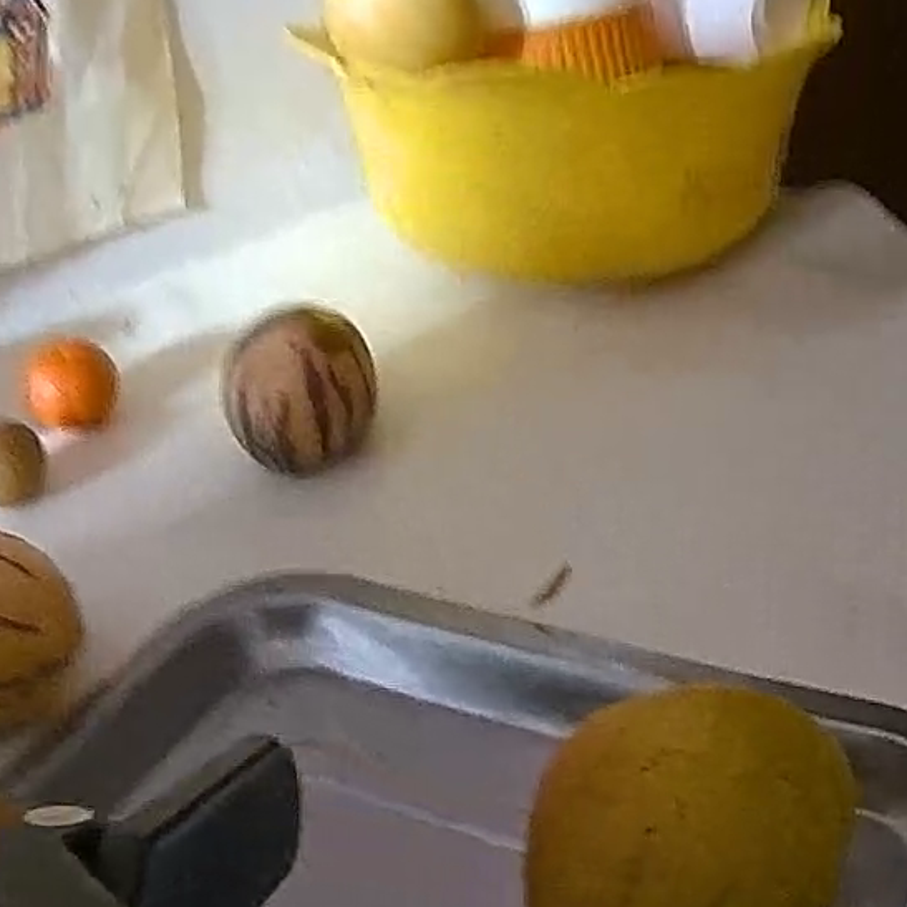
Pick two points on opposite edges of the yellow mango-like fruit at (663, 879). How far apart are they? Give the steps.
Real size ≈ 5.1 cm
Edge pixels: (522, 862), (837, 901)
Size in pixels = √((837 - 522)² + (901 - 862)²) = 317 px
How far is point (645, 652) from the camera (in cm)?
27.4
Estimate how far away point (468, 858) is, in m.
0.238
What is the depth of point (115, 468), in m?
0.365
